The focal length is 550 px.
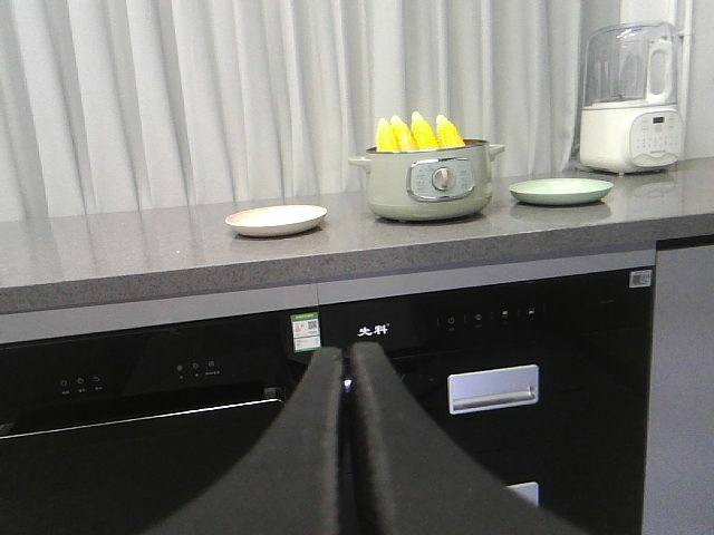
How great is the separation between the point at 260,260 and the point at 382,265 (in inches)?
7.58

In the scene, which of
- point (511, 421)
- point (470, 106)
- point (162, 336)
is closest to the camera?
point (162, 336)

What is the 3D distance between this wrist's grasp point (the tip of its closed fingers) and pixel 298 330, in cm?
79.7

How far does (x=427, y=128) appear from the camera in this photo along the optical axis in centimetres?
114.7

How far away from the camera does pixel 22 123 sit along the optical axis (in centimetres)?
139.8

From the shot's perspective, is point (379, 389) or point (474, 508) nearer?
point (474, 508)

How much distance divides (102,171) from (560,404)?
3.867 feet

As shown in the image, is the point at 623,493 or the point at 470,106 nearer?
the point at 623,493

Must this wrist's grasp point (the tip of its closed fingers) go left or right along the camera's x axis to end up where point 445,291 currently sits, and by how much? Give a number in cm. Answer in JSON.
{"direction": "right", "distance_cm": 16.7}

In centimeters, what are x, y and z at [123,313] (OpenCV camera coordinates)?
(-34.0, 10.6, 85.7)

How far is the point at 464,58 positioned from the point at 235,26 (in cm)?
59.2

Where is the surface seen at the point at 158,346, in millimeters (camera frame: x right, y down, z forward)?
(-293, 159, 879)

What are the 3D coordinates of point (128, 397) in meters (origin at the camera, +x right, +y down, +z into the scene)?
(-0.344, 0.243, 0.891)

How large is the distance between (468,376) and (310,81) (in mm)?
851

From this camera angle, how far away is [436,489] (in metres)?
0.067

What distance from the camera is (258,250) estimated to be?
921 mm

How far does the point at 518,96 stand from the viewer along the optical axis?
1510 mm

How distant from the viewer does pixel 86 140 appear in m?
1.404

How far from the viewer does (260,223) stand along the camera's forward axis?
110.5 centimetres

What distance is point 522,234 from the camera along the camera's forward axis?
905mm

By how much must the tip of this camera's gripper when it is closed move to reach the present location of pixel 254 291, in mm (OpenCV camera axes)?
(-143, 44, 759)

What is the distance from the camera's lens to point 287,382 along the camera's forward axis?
0.925 m

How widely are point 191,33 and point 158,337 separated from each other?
32.19 inches

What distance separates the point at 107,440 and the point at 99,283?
0.847ft

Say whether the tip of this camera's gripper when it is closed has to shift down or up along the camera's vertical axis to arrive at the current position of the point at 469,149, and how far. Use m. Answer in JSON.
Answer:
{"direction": "up", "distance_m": 0.198}

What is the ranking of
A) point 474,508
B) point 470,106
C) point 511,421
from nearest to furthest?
point 474,508, point 511,421, point 470,106

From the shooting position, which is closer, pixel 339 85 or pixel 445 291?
pixel 445 291
